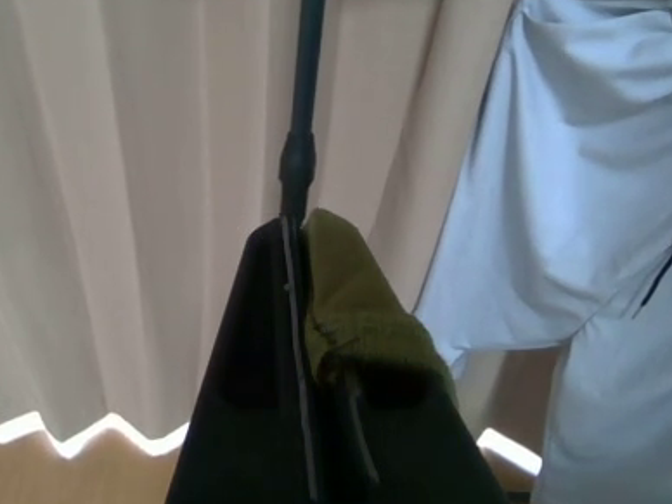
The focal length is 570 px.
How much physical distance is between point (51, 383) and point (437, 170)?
0.804 metres

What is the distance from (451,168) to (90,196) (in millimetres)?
482

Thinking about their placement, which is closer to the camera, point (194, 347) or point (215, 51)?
point (215, 51)

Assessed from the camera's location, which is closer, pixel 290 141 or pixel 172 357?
pixel 290 141

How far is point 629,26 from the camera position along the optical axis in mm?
556

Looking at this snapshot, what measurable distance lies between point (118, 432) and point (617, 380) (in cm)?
95.4

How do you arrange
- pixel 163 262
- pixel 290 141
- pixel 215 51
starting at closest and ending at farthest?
pixel 290 141
pixel 215 51
pixel 163 262

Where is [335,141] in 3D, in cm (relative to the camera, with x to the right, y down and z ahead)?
(-0.3, -15.2, 78.8)

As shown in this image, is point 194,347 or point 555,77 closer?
point 555,77

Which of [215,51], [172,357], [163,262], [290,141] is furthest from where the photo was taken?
[172,357]

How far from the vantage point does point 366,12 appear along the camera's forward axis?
675 millimetres

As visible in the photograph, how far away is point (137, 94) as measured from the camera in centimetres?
65.4

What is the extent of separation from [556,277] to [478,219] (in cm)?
11.4

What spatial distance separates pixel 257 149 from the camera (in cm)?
69.8

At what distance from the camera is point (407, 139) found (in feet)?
2.423

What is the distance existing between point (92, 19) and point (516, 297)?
0.620 meters

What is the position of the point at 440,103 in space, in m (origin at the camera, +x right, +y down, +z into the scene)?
(0.115, -0.167, 0.660)

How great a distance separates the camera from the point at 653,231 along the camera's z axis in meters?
0.627

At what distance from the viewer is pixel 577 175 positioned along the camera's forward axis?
0.671 metres

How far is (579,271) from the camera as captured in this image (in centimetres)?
68.9

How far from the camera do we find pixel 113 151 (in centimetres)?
68.7

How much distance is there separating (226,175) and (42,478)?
80.1 cm

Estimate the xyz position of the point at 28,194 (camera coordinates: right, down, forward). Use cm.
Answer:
(-44.1, -8.3, 76.8)
